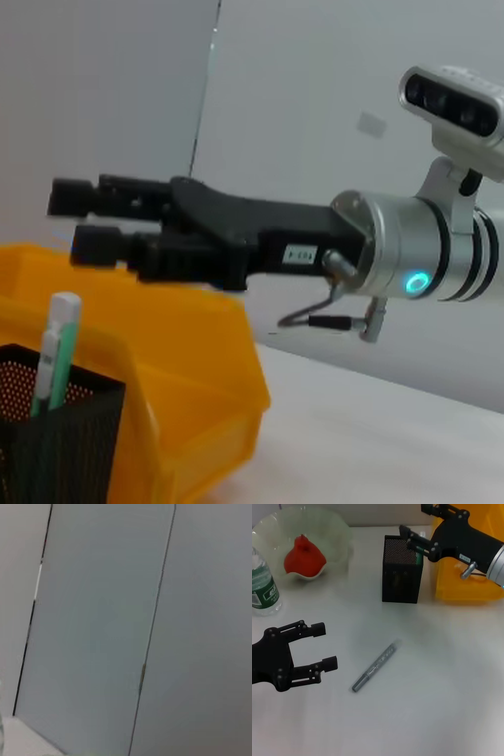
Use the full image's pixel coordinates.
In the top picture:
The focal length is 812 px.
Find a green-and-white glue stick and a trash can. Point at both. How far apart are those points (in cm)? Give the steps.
Green-and-white glue stick: pixel (56, 351), depth ≈ 38.9 cm
Trash can: pixel (190, 358), depth ≈ 55.7 cm
Offset across the image ≈ 5.7 cm
Depth offset = 55.7 − 38.9 = 16.8 cm
Total distance = √(offset across the image² + depth offset²) = √(5.7² + 16.8²) = 17.7 cm
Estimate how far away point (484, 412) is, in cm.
81.5
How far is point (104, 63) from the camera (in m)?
0.742
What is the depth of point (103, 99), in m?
0.751
